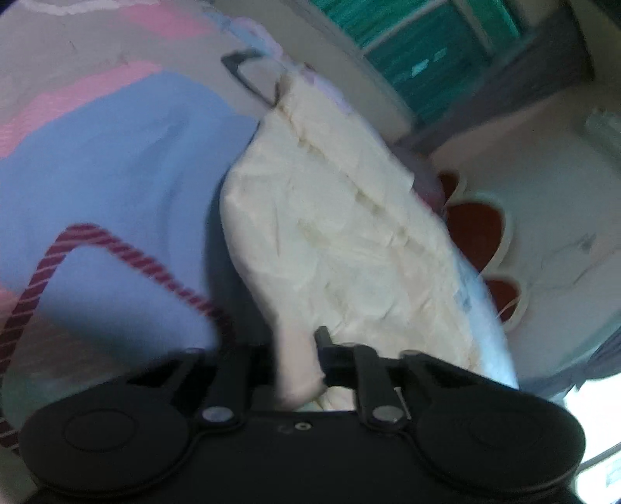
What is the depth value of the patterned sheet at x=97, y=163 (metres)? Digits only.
0.113
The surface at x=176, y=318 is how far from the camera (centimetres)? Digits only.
11.5
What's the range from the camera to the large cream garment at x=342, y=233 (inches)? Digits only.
9.3
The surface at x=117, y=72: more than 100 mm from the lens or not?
yes
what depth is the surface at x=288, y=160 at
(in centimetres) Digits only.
22.5
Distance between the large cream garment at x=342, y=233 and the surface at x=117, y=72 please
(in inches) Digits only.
8.9
